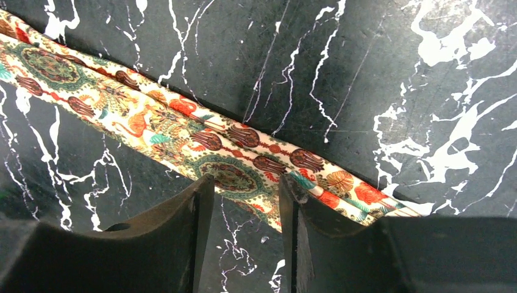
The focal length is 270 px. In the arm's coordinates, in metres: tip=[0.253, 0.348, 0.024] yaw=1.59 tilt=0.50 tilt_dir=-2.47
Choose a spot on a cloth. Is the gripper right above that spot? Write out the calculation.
Cloth: pixel (200, 143)
Spot straight below the gripper: (245, 178)
Gap right in the picture ≈ -0.027 m
Gap up in the picture ≈ 0.020 m
Picture right, in the arm's axes = (cos(yaw), sin(yaw)) = (cos(1.59), sin(1.59)) = (-0.019, 1.000)
Picture up, in the arm's axes = (-sin(yaw), cos(yaw)) = (-1.000, -0.019)
Move = gap right * picture right + gap up * picture up = -0.027 * (-0.019, 1.000) + 0.020 * (-1.000, -0.019) = (-0.019, -0.027) m
Target = tip + move = (0.253, 0.348) + (-0.019, -0.027) = (0.234, 0.321) m
Length of the move = sqrt((-0.019)^2 + (-0.027)^2) = 0.033 m
Lined up (within 0.02 m)? 0.033 >= 0.02, so no
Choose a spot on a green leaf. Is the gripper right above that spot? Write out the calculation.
Green leaf: pixel (158, 138)
Spot straight below the gripper: (245, 178)
Gap right in the picture ≈ -0.052 m
Gap up in the picture ≈ 0.020 m
Picture right, in the arm's axes = (cos(yaw), sin(yaw)) = (cos(1.59), sin(1.59)) = (-0.019, 1.000)
Picture up, in the arm's axes = (-sin(yaw), cos(yaw)) = (-1.000, -0.019)
Move = gap right * picture right + gap up * picture up = -0.052 * (-0.019, 1.000) + 0.020 * (-1.000, -0.019) = (-0.019, -0.052) m
Target = tip + move = (0.253, 0.348) + (-0.019, -0.052) = (0.234, 0.296) m
Length of the move = sqrt((-0.019)^2 + (-0.052)^2) = 0.055 m
Lined up (within 0.02 m)? 0.055 >= 0.02, so no
